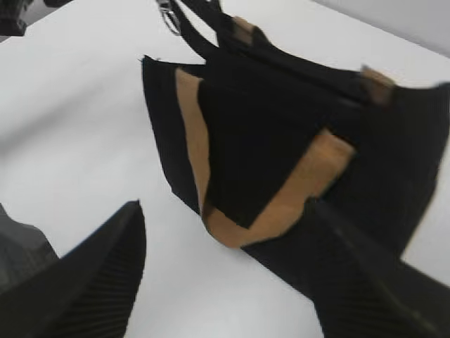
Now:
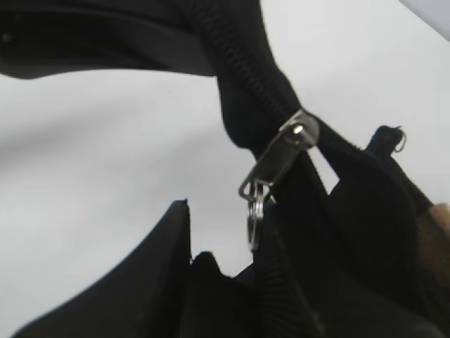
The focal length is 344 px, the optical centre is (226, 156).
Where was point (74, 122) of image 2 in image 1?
[73, 101]
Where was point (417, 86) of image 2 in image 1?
[288, 21]
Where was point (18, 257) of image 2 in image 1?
[59, 181]
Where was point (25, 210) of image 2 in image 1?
[56, 156]
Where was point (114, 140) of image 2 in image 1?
[103, 103]
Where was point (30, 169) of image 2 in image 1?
[52, 134]
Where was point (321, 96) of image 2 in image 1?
hidden
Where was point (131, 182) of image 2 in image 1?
[121, 121]
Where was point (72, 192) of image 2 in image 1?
[84, 138]
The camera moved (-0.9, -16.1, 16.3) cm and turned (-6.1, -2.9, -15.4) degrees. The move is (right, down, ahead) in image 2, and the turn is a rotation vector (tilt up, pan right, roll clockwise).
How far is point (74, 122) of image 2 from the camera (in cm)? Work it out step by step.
Match in image 1: (73, 101)
Lens distortion: small
Without the rotation = (73, 101) rotated by (6.1, 2.9, 15.4) degrees = (114, 27)
Parallax in y = 27 - 122 = -95 px
Pixels from centre = 27 - 156 = -129 px
Depth = (focal length * move down - pixels from centre * move ahead) / parallax = (344 * (-16.1) - (-129) * 16.3) / (-95) = (-5538.4 - (-2102.7)) / (-95) = -3435.7 / (-95) = 36.2 cm
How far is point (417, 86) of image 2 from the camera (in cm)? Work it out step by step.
Match in image 1: (288, 21)
Lens distortion: small
Without the rotation = (288, 21) rotated by (6.1, 2.9, 15.4) degrees = (350, 1)
Parallax in y = 1 - 86 = -85 px
Pixels from centre = 1 - 156 = -155 px
Depth = (focal length * move down - pixels from centre * move ahead) / parallax = (344 * (-16.1) - (-155) * 16.3) / (-85) = (-5538.4 - (-2526.5)) / (-85) = -3011.9 / (-85) = 35.4 cm
